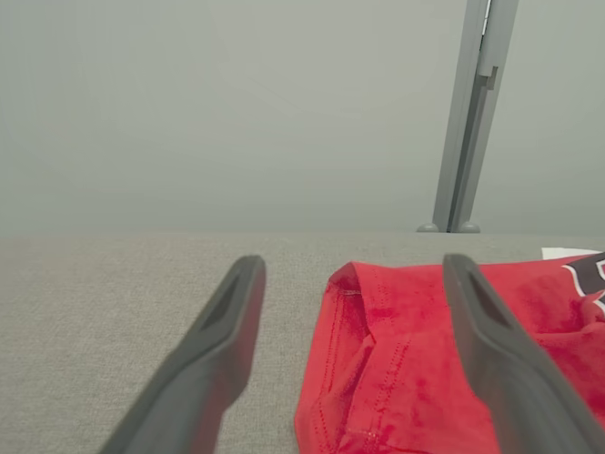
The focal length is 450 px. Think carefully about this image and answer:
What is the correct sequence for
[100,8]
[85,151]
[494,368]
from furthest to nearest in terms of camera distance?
[85,151], [100,8], [494,368]

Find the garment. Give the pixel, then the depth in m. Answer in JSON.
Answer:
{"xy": [598, 380], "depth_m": 0.205}

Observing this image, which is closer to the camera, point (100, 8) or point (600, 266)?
point (600, 266)

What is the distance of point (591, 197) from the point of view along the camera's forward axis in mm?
707

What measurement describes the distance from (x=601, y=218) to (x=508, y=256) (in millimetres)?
480

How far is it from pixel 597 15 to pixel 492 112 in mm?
193

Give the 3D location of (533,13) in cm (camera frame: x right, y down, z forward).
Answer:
(32.2, -30.0, 59.0)

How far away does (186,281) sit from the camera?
0.354m

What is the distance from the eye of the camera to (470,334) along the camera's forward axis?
0.078m

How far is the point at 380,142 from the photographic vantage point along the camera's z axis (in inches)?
26.57

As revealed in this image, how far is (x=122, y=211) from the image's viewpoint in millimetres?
729

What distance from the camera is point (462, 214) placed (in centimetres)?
73.4

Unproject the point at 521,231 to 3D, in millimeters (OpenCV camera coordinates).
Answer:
(386, 9, 745)

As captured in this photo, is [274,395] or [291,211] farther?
[291,211]

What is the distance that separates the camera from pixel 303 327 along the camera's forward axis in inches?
11.67

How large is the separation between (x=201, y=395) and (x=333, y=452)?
155mm

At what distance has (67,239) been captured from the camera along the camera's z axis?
442mm

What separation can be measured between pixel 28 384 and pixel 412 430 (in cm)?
20.9
